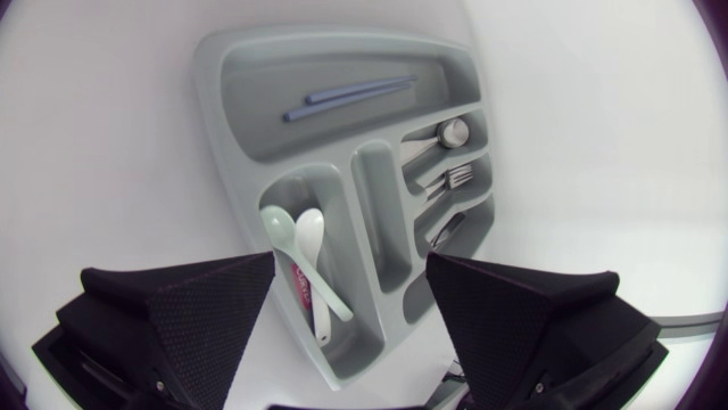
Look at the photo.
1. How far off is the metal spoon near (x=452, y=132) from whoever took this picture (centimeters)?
33.3 cm
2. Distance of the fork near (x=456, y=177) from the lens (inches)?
14.2 in
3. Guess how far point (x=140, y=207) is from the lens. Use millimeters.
111 mm
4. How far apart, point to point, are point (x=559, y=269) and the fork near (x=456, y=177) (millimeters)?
594 mm
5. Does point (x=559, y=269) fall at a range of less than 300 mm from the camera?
nope
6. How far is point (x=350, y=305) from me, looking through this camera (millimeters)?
218 mm
